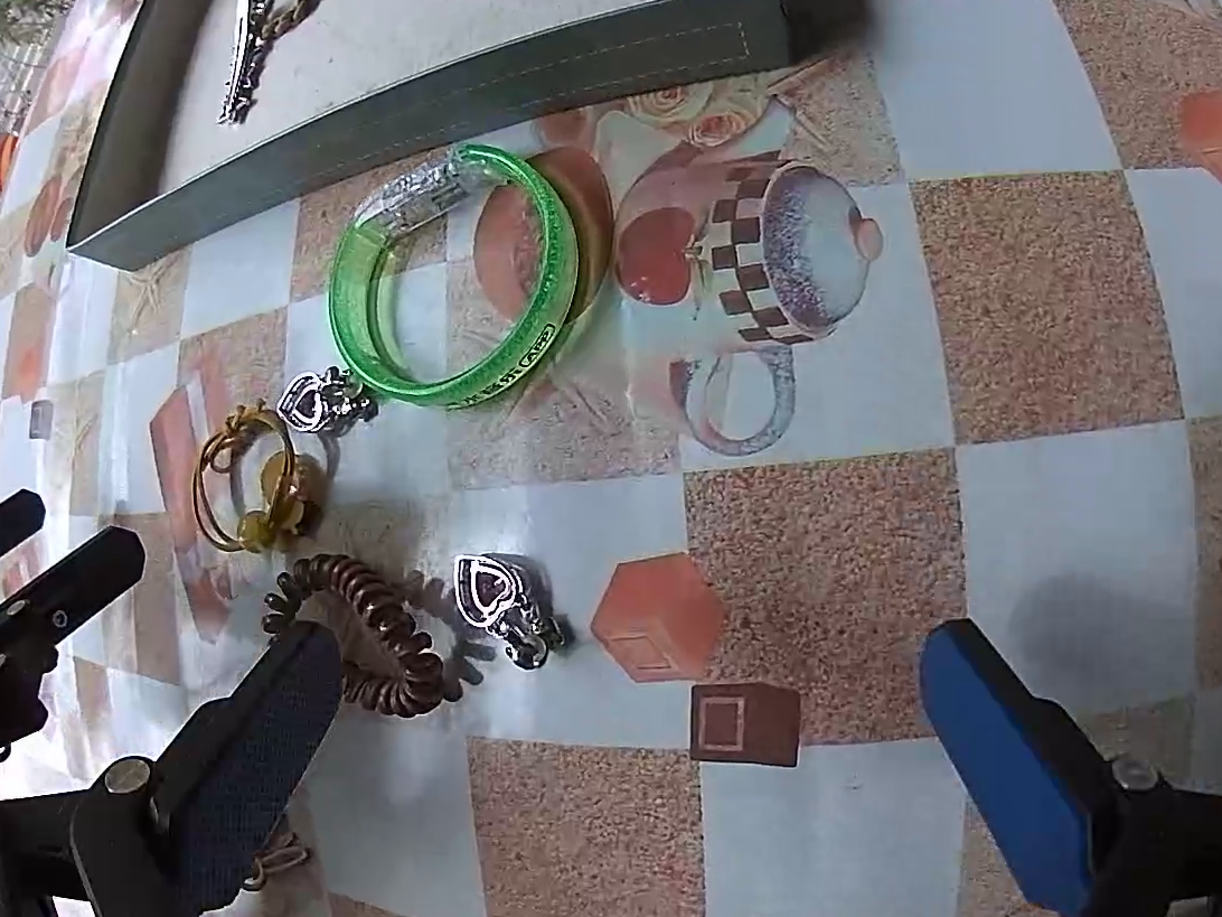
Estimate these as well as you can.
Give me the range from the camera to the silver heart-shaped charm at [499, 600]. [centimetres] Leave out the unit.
16.5
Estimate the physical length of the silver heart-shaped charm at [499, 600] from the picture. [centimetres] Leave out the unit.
3.3
